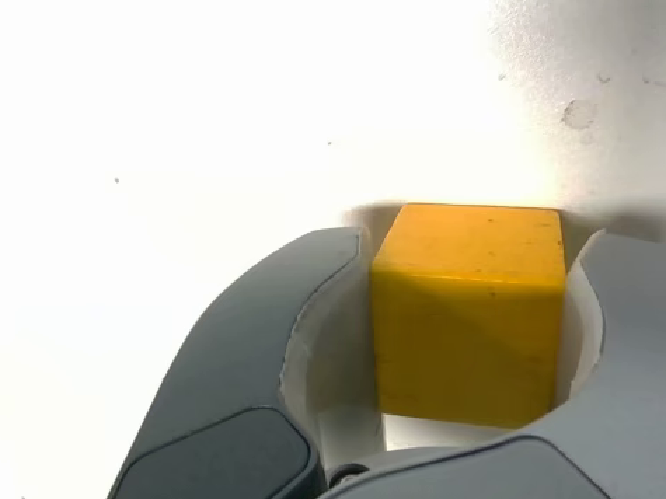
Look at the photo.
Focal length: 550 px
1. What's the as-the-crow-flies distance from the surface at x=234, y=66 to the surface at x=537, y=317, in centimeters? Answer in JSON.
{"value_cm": 10.1}
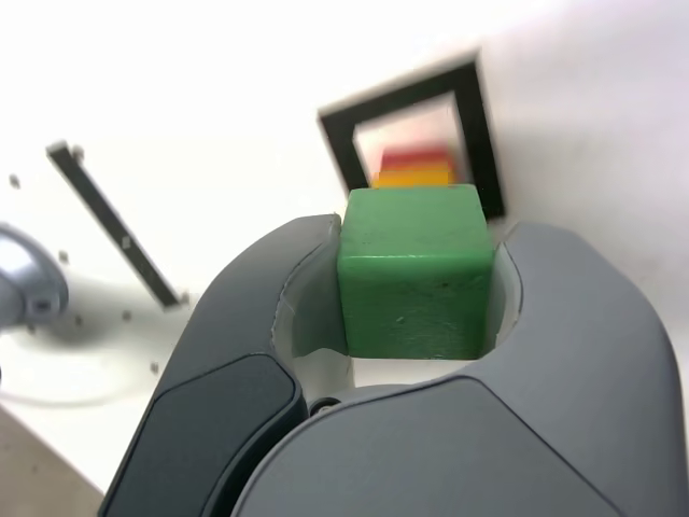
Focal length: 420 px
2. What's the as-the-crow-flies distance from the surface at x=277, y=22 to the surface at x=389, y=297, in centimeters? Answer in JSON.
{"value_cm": 19.3}
